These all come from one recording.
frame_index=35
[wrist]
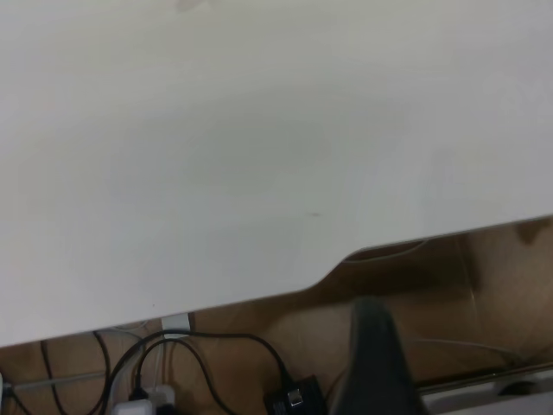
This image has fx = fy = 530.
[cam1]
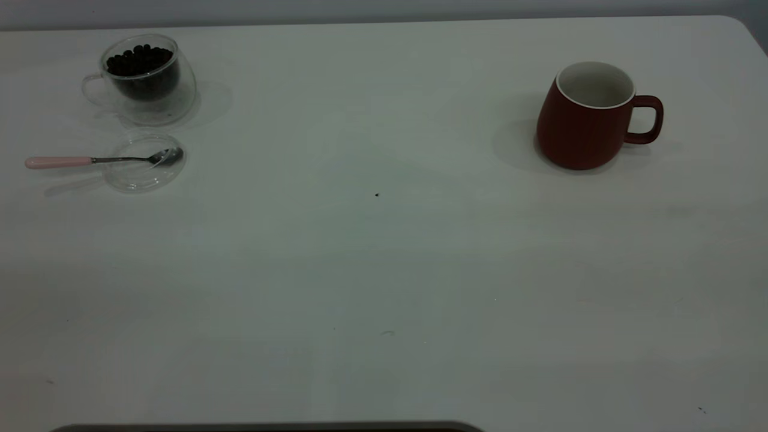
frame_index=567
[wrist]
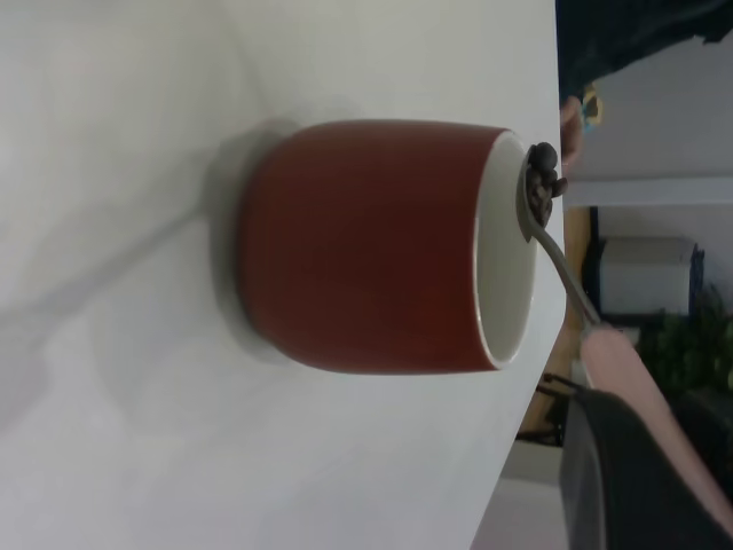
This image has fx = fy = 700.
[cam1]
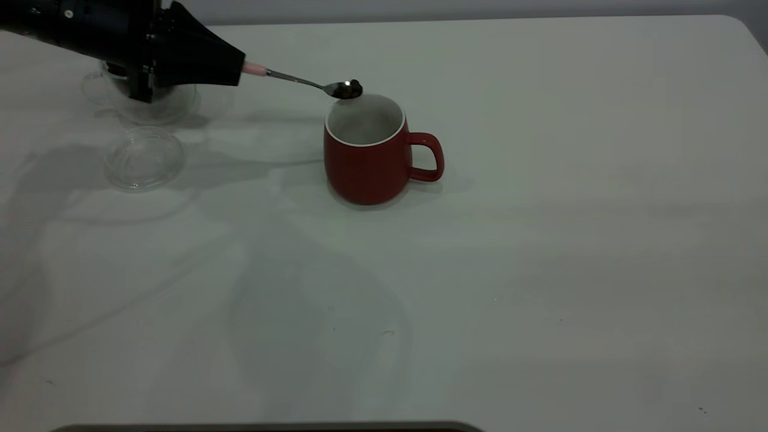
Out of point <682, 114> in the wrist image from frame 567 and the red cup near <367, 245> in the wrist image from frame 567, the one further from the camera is point <682, 114> in the wrist image from frame 567.
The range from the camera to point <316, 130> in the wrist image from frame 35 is 0.5 m.
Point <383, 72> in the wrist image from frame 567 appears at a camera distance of 0.3 m.
